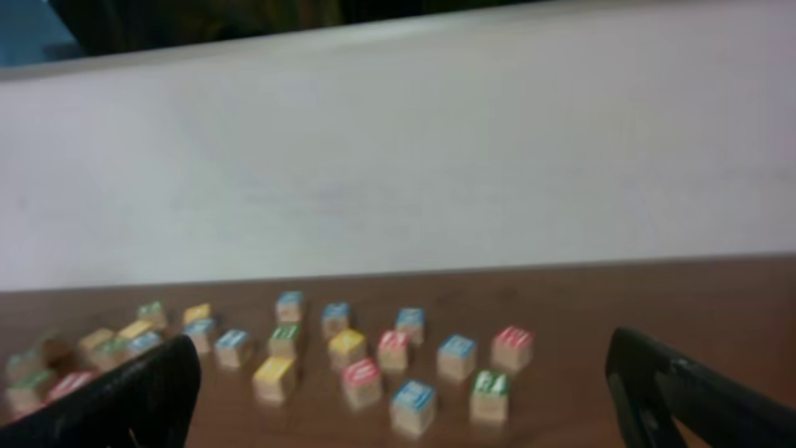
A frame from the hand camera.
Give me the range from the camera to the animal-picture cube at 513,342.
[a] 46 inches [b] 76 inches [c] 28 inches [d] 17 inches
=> d
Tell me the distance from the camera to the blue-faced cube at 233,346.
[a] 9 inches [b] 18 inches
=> b
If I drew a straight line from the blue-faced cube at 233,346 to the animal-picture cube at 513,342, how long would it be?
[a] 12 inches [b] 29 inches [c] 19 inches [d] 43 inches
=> a
